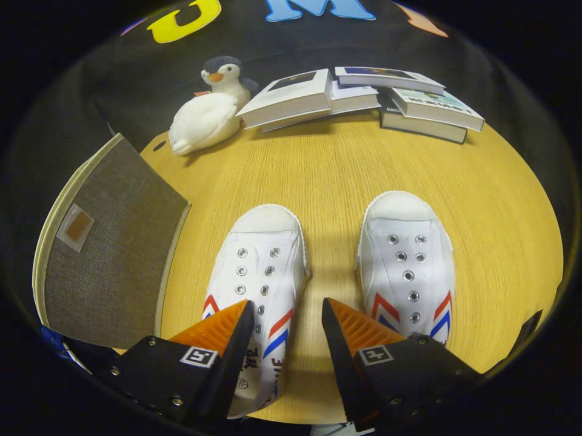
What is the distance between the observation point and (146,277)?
0.19 meters

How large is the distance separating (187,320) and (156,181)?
0.21 meters

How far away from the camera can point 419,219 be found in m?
0.14

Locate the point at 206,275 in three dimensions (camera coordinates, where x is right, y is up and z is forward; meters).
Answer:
(-0.104, -0.080, 0.220)

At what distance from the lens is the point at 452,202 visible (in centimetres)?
19.1

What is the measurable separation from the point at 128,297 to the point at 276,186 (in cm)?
25.2

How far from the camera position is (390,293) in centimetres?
11.5

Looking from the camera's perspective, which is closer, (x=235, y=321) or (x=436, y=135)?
(x=235, y=321)

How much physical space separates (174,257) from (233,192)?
143 mm

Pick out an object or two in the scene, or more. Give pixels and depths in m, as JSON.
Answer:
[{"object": "wooden table", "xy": [331, 175], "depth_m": 0.258}, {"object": "plush penguin", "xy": [210, 112], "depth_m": 0.318}]

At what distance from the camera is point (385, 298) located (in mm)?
114

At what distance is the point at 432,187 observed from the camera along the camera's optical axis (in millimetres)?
210

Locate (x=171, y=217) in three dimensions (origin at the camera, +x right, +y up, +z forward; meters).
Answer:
(-0.170, 0.003, 0.249)

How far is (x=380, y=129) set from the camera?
0.29 m

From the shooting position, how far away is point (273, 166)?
296 millimetres

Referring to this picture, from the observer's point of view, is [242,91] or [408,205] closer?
[408,205]

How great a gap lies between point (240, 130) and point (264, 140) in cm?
10.0

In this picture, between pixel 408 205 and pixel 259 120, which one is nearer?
pixel 408 205
